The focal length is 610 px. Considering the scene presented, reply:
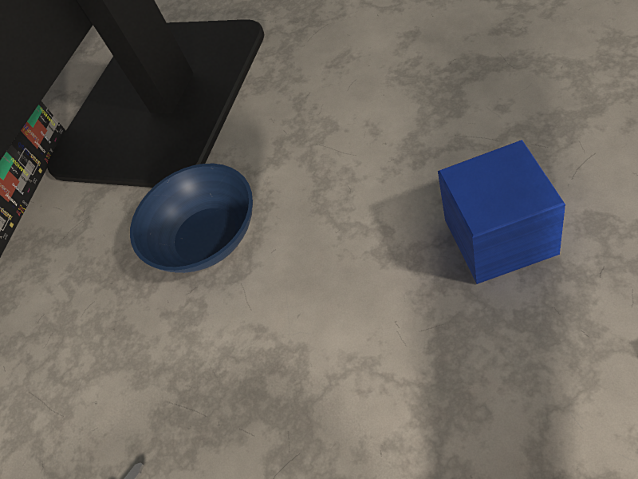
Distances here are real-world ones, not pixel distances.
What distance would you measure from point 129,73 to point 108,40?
0.04 meters

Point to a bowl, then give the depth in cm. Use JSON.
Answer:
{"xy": [192, 218], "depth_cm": 51.0}

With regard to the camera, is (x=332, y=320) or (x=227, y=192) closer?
(x=332, y=320)

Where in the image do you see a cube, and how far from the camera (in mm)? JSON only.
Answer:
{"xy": [502, 211], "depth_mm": 374}

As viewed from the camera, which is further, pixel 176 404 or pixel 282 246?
pixel 282 246

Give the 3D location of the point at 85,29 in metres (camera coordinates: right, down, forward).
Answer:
(-0.193, -0.173, 0.508)

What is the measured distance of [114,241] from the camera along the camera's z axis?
52.4 centimetres

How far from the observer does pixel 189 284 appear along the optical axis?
1.567ft

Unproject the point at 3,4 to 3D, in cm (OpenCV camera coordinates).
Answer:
(-22.2, -16.6, 43.3)

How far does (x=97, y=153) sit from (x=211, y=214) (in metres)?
0.15

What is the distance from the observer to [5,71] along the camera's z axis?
43.9cm

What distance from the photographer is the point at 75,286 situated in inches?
19.95

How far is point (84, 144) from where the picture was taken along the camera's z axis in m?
0.59

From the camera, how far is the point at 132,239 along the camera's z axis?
0.47 meters

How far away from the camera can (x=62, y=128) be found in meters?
0.62

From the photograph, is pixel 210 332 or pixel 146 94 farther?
pixel 146 94

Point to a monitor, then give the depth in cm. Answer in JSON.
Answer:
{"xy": [112, 108], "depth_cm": 61.4}

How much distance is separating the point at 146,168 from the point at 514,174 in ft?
1.06

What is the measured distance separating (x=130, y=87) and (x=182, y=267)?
268mm

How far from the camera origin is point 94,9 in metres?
0.50
